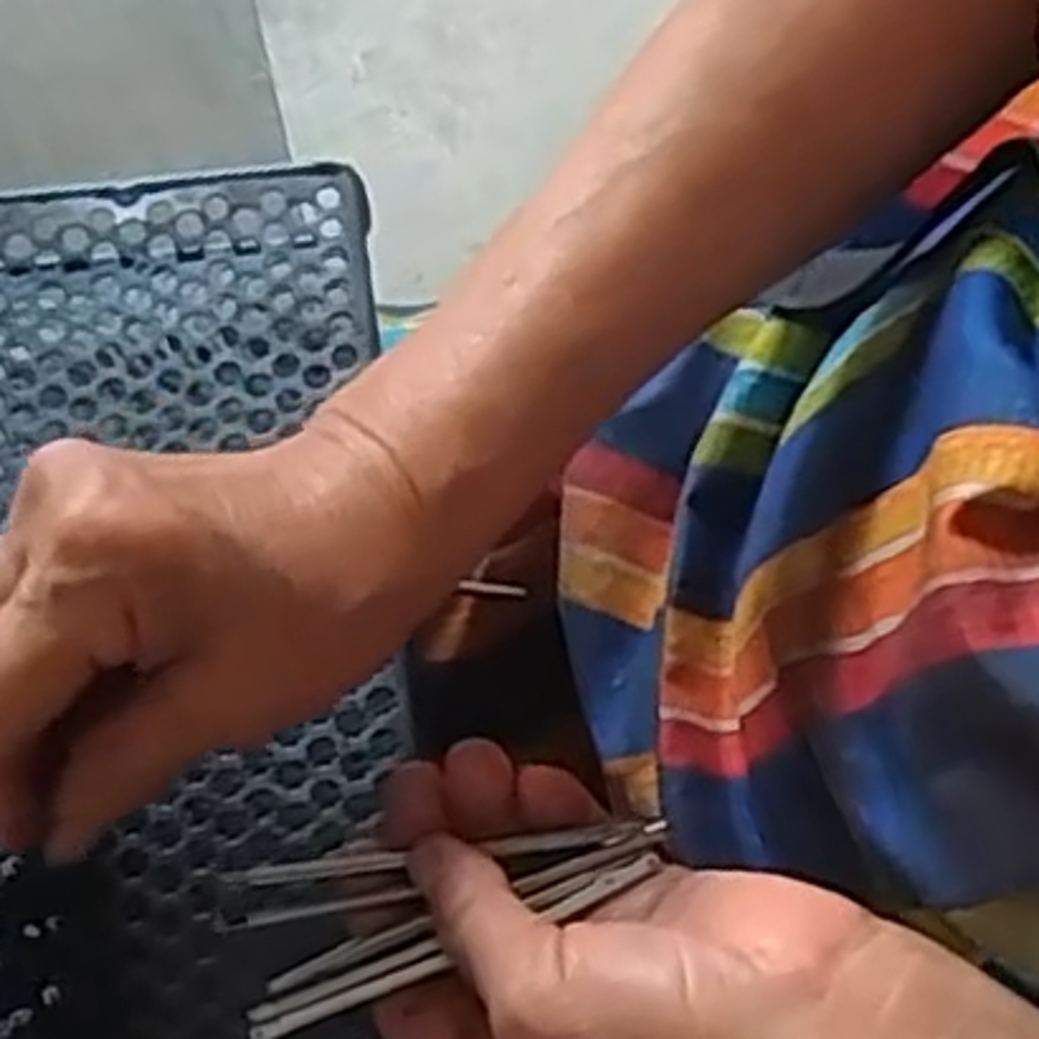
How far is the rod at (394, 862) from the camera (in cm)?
35.5
